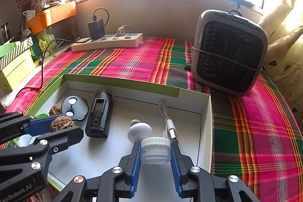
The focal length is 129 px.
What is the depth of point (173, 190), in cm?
10.6
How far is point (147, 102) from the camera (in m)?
0.17
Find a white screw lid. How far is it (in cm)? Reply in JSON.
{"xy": [156, 141], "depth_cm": 10.5}
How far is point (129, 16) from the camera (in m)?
0.40
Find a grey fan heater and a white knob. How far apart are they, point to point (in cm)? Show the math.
Grey fan heater: at (230, 54), depth ≈ 14.7 cm
White knob: at (139, 130), depth ≈ 12.4 cm
Gap in the image plane ≈ 15.9 cm
Depth gap = 14.7 - 12.4 = 2.3 cm
Straight-line distance = sqrt(gap in the image plane^2 + depth gap^2) = sqrt(15.9^2 + 2.3^2) = 16.1 cm
